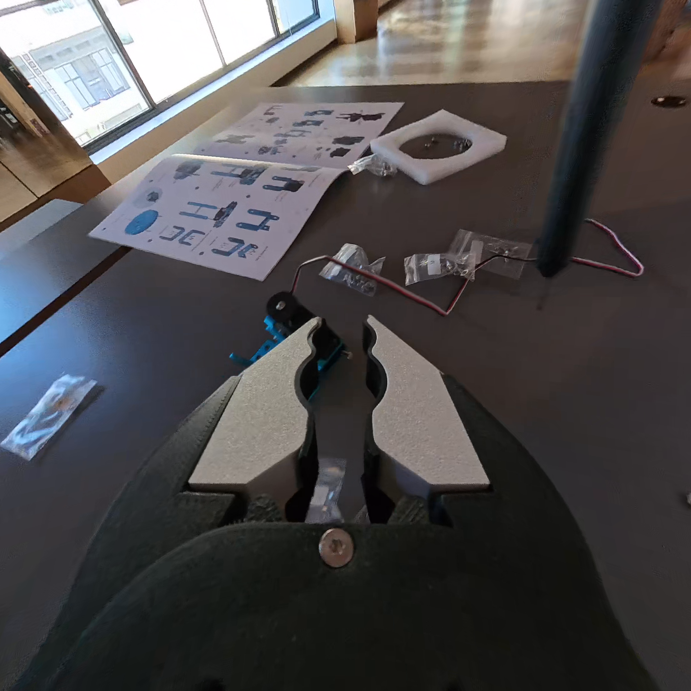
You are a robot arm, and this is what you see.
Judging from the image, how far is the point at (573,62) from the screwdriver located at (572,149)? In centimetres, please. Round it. ~452 centimetres
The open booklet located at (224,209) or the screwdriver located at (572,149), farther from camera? the open booklet
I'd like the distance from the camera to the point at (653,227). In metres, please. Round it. ~0.25 metres
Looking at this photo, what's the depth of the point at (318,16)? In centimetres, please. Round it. ~458 centimetres
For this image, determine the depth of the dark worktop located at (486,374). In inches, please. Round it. ~8 inches
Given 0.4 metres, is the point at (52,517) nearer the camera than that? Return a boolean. true
